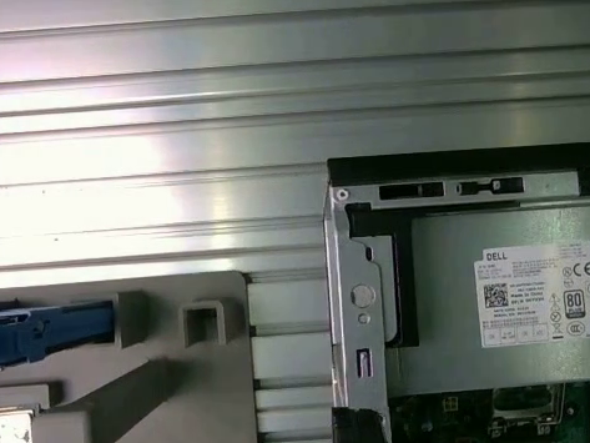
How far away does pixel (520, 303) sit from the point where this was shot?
20.7 cm

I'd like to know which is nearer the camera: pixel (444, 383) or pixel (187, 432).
pixel (444, 383)

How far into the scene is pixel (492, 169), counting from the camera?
20.2 cm

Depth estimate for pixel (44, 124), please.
39.2 cm

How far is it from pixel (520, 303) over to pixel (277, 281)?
19.9 cm

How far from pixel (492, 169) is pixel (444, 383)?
9.4 cm

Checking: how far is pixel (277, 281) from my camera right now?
37.2 cm

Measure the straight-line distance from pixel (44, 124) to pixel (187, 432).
25.9 cm

